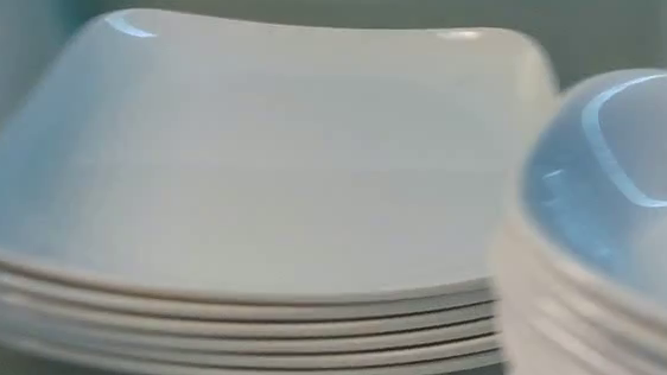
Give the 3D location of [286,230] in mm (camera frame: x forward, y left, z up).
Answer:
(429, 18, -17)

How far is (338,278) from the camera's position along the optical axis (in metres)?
0.401

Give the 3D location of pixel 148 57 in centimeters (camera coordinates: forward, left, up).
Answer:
(54.1, 8.9, 6.4)

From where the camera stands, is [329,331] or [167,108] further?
[167,108]

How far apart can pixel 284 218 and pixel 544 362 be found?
0.657 ft

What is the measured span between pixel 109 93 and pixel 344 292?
0.594 ft

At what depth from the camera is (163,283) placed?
395 millimetres

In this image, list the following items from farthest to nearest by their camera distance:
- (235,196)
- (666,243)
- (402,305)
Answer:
(235,196)
(402,305)
(666,243)

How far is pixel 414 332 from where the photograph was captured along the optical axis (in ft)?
1.258

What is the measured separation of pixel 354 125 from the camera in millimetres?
507

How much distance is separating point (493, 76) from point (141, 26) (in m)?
0.180

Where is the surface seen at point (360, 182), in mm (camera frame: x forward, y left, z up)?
(463, -11, 2)

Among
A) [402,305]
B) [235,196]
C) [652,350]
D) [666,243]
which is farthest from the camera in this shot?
[235,196]

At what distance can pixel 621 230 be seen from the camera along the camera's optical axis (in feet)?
0.885

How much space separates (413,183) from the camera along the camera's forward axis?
1.510 ft

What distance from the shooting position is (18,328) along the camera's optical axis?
0.421 meters

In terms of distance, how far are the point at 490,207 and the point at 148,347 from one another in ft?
0.472

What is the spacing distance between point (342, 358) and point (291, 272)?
0.122ft

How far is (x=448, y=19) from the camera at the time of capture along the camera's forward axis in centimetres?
59.1

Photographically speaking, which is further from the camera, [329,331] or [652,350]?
[329,331]

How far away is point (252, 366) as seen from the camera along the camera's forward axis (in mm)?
408

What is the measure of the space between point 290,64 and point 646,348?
0.361 meters
